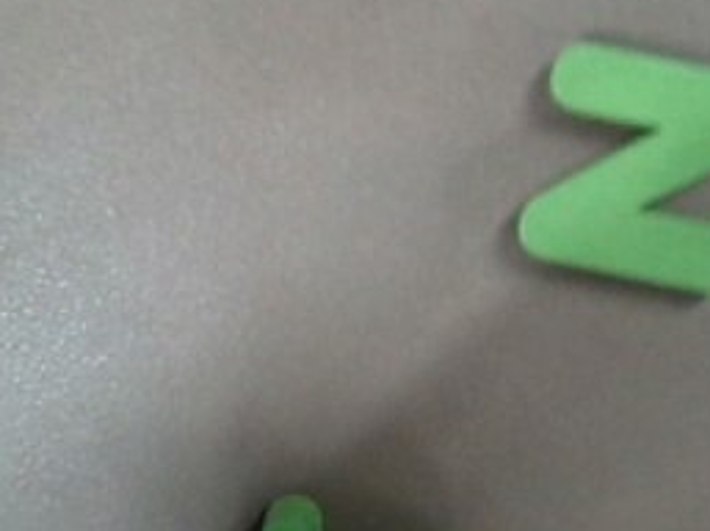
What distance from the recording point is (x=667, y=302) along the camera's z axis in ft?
0.499

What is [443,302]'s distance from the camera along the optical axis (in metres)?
0.154

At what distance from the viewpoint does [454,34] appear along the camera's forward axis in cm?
14.8

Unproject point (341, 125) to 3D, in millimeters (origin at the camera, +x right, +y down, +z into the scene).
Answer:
(-2, -20, 151)

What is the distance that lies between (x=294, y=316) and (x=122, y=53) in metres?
0.044

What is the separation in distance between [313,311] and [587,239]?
4.0 centimetres

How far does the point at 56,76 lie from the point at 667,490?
10.7cm

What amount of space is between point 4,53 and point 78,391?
0.050 metres

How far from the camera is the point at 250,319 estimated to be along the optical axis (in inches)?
6.16

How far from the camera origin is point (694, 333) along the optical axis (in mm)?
152

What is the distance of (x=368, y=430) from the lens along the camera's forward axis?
158 millimetres

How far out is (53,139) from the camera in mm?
154

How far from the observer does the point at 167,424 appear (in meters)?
0.160

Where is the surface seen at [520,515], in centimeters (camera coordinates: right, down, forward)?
(2.5, 3.7, 15.9)

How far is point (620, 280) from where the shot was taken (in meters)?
0.152

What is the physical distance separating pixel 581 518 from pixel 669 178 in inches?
2.06

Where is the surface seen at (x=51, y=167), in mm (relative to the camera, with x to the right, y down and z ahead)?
(-43, -14, 155)

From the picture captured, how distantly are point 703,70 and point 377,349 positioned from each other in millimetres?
60
